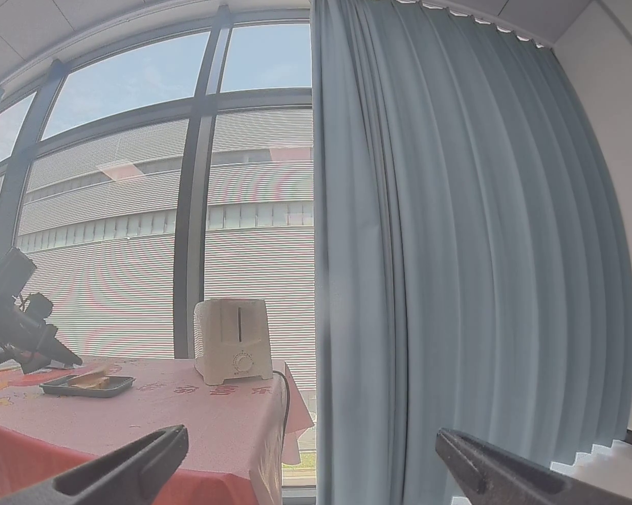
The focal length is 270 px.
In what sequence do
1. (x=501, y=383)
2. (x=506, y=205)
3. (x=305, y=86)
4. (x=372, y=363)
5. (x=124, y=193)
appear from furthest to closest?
(x=305, y=86)
(x=124, y=193)
(x=506, y=205)
(x=501, y=383)
(x=372, y=363)

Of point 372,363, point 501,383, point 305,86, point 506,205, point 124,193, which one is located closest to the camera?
point 372,363

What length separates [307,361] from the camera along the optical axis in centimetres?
103.7

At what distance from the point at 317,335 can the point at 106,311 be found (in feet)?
3.385

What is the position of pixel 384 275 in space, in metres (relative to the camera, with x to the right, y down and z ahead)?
(0.233, 0.075, 0.899)

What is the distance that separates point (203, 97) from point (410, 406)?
170.9cm

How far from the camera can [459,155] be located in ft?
3.627

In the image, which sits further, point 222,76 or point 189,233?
point 222,76

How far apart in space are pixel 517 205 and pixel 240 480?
1397 millimetres

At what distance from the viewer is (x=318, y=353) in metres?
0.872

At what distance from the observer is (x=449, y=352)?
2.969 ft

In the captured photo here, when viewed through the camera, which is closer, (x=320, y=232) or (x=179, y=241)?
(x=320, y=232)

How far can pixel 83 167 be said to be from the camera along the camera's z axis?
4.063 feet

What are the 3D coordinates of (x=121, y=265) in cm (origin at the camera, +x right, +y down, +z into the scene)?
(-93.0, 3.1, 111.1)

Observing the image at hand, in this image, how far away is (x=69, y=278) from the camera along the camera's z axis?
1095 mm

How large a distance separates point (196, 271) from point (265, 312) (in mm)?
707

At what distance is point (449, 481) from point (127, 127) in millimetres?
2387

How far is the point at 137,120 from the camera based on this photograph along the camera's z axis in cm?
127.3

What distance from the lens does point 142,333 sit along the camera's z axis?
1045 millimetres

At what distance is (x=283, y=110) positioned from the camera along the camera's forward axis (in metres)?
1.305

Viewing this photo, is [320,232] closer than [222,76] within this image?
Yes

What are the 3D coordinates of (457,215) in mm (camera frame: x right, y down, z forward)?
(577, -167, 1034)

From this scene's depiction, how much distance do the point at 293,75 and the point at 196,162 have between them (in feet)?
2.357
